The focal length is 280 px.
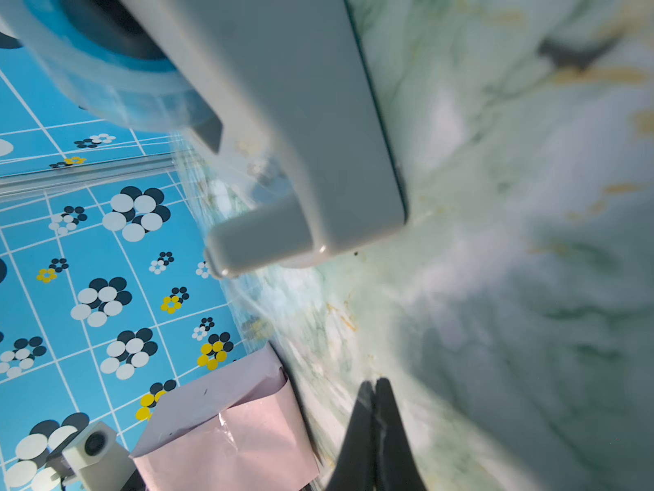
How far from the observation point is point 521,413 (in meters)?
0.058

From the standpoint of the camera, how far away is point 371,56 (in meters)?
0.061

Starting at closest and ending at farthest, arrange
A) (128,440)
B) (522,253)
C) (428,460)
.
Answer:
(522,253)
(428,460)
(128,440)

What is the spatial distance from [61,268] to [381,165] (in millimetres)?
966

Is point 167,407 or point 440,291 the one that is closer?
point 440,291

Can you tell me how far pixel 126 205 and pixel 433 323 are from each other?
957 mm

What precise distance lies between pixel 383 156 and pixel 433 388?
0.070 metres

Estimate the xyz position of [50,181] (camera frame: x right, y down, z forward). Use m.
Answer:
(-0.648, -0.145, 0.776)

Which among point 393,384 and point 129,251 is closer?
point 393,384

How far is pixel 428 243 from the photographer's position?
66mm

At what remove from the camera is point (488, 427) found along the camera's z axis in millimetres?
69

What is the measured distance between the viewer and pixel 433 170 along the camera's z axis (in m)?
0.057

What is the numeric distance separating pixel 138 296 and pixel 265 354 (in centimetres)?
65.3

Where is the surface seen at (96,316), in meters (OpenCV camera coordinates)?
(-0.562, 0.164, 0.796)

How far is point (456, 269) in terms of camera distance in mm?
61

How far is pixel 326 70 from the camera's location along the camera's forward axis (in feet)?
0.194

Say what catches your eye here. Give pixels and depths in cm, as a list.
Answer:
- white-grey tape dispenser (296, 127): 5.7 cm

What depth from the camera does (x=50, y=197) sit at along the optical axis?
789 mm
